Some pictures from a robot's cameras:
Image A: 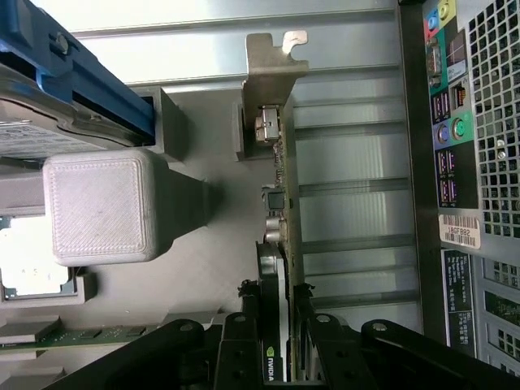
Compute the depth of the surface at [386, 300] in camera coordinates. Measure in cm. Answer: 22.3 cm from the camera.
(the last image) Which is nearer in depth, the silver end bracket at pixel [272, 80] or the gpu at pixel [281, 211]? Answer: the silver end bracket
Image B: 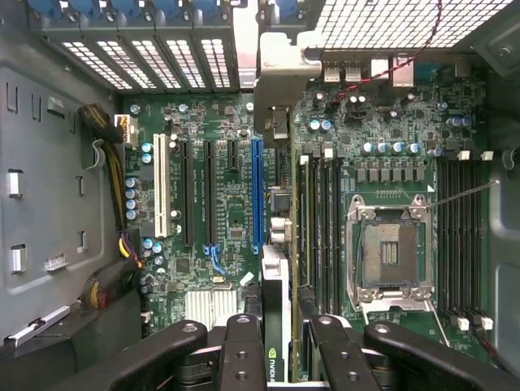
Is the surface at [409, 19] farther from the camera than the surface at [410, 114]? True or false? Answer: False
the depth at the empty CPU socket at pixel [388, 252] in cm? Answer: Depth: 28.1 cm.
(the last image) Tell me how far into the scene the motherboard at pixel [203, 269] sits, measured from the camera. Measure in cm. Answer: Its depth is about 27.9 cm.
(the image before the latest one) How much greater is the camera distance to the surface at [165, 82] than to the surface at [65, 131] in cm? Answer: Close to 9.4 cm.
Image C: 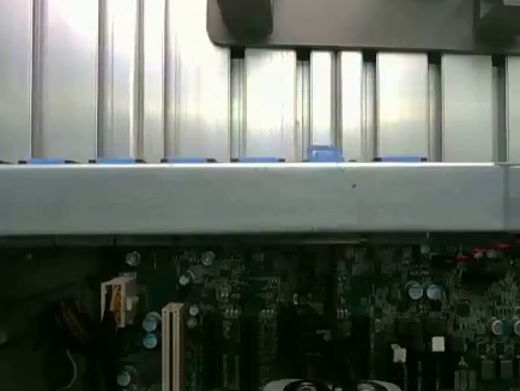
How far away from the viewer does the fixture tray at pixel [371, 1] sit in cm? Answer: 28.1 cm or so.
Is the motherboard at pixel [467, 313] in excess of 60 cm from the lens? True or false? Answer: False
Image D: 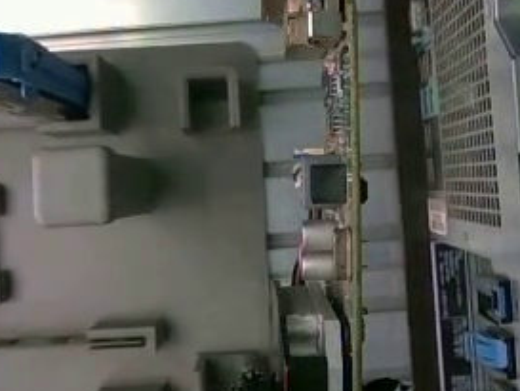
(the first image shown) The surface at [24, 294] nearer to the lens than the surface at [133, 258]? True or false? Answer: False
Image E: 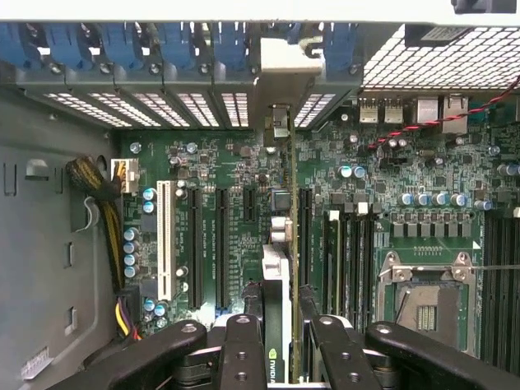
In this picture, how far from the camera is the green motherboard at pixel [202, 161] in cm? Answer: Estimated at 24.0 cm.
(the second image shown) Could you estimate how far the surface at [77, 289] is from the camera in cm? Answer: Looks like 21.3 cm.
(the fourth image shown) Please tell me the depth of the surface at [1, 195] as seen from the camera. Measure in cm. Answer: The camera is 41.3 cm from the surface at [1, 195].
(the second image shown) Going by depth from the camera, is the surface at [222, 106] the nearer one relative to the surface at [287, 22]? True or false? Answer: False
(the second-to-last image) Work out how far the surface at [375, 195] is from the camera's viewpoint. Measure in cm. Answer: Roughly 41.5 cm from the viewpoint.
